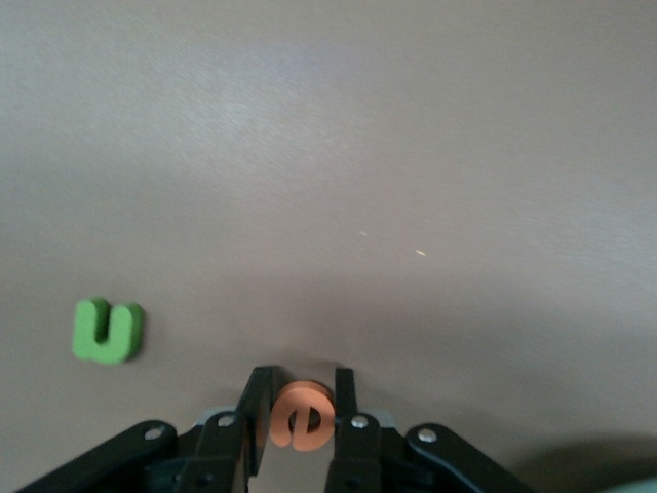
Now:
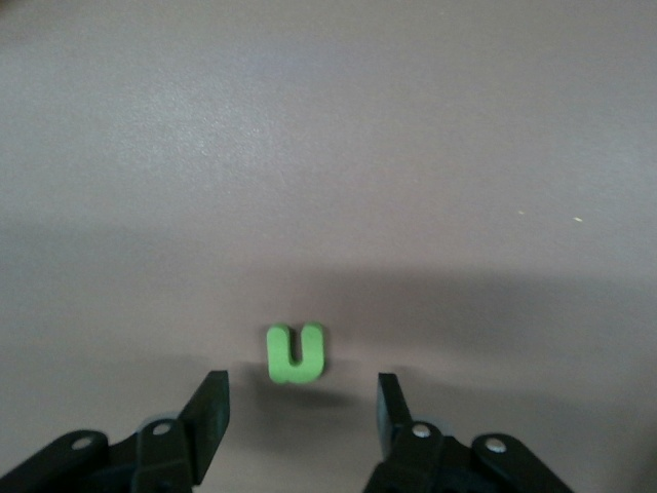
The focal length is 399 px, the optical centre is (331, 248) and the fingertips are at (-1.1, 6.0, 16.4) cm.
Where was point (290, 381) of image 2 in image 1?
[92, 358]
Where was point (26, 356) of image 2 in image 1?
out of view
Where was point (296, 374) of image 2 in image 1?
[99, 352]
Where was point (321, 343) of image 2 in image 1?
[131, 325]
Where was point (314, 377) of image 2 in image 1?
[117, 359]
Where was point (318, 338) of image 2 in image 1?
[128, 320]
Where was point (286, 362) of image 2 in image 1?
[92, 338]
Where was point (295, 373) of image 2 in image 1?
[98, 351]
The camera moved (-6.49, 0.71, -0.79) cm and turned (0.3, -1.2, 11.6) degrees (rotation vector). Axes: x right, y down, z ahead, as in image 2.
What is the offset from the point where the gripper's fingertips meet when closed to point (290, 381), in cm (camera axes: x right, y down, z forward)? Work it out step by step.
In image 1: (92, 358)
Lens distortion: small
Corrected for the turn = (92, 358) rotated by (-0.3, 1.2, -11.6) degrees = (130, 404)
Shift in x = 130 - 290 = -160 px
Pixels from centre = 130 - 331 = -201 px
Depth = (focal length · move right - pixels from centre · move ahead) / shift = (399 · (-6.49) - (-201) · (-0.79)) / (-160) = (-2589.51 - 158.79) / (-160) = -2748.3 / (-160) = 17.2 cm
Right of the camera = (x - centre x) · depth / focal length = (290 - 331) · 17.2 / 399 = -1.8 cm
Down from the camera = (y - centre y) · depth / focal length = (381 - 248) · 17.2 / 399 = 5.7 cm
Offset = (right, down, depth) - fingertips = (-1.8, 5.7, 17.2) - (-1.1, 6.0, 16.4) = (-0.7, -0.3, 0.8) cm
Between the fingers? maybe
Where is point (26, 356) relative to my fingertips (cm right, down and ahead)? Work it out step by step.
In image 1: out of view, so can't triangulate
Depth ≈ 18.1 cm
Right of the camera ≈ -14.0 cm
Down from the camera ≈ 5.0 cm
Offset = (right, down, depth) - fingertips = (-14.0, 5.0, 18.1) - (-1.1, 6.0, 16.4) = (-12.9, -1.0, 1.7) cm
Between the fingers? no
